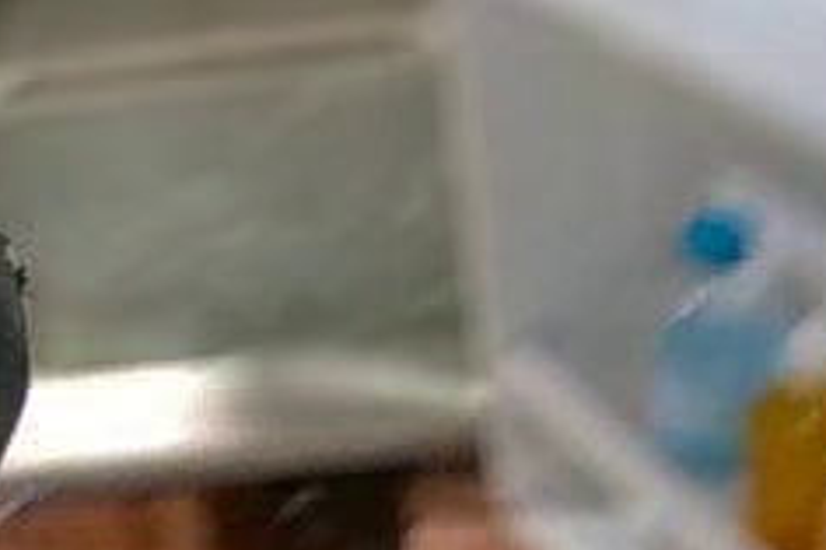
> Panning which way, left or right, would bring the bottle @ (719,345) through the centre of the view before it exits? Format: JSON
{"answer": "right"}
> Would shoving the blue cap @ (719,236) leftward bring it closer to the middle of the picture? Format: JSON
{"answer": "yes"}
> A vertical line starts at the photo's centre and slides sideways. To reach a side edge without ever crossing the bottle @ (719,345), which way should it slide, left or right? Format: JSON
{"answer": "left"}
